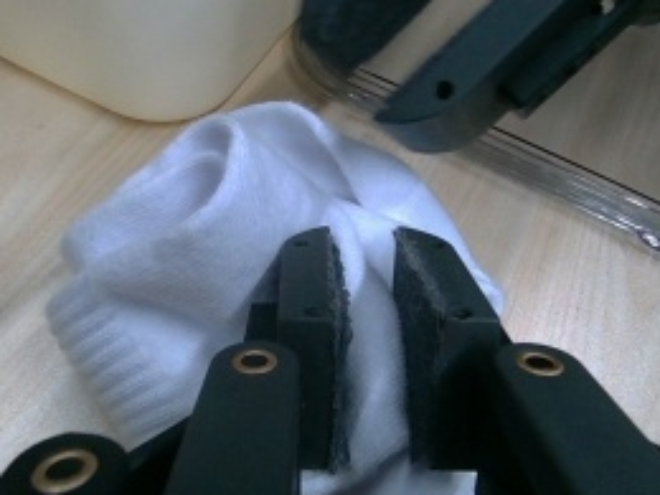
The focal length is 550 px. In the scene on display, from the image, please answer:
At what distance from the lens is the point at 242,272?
82 mm

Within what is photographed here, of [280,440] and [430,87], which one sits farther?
[430,87]

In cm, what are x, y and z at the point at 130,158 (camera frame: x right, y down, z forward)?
(-5.5, -2.5, 15.0)

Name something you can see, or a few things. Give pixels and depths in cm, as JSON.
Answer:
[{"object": "white sock", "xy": [222, 229], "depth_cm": 7.8}]

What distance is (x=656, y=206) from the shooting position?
0.573 feet

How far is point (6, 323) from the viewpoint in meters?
0.121

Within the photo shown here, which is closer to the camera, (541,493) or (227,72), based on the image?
(541,493)

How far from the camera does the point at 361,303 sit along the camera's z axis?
0.298 ft

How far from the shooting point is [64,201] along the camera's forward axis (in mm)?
139

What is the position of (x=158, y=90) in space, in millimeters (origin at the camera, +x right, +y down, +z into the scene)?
(-45, -42, 144)

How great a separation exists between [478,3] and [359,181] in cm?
15.3

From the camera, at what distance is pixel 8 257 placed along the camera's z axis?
5.06 inches

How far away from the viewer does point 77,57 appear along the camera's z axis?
0.140 metres

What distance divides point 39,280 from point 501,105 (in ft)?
0.355

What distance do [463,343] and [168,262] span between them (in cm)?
4.2

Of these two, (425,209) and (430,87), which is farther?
(425,209)

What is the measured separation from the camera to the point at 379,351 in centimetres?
8.7
